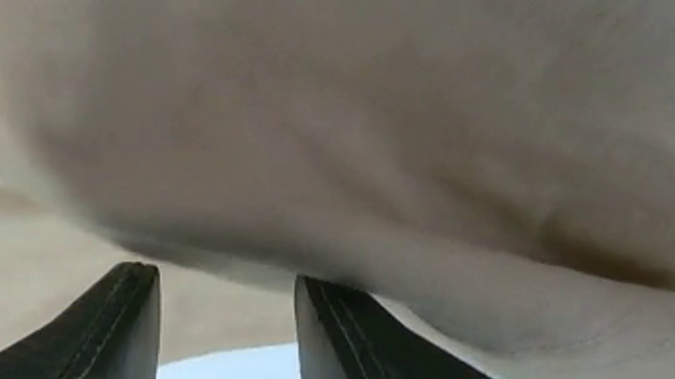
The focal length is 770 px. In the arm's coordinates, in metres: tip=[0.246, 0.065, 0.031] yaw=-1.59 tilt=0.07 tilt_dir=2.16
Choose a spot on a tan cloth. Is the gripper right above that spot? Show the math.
Tan cloth: pixel (447, 8)
Spot straight below the gripper: (213, 261)
Offset right in the picture ≈ 0.035 m
Offset up in the picture ≈ 0.054 m
Picture right, in the arm's axes = (cos(yaw), sin(yaw)) = (cos(-1.59), sin(-1.59)) = (-0.019, -1.000)
Picture up, in the arm's axes = (-sin(yaw), cos(yaw)) = (1.000, -0.019)
Move = offset right × picture right + offset up × picture up = 0.035 × (-0.019, -1.000) + 0.054 × (1.000, -0.019) = (0.053, -0.036) m
Goal = tip + move = (0.246, 0.065) + (0.053, -0.036) = (0.299, 0.029) m
Distance to move = √(0.053² + (-0.036)²) = 0.064 m
Lined up (within 0.02 m)? 0.064 ≥ 0.02, so no
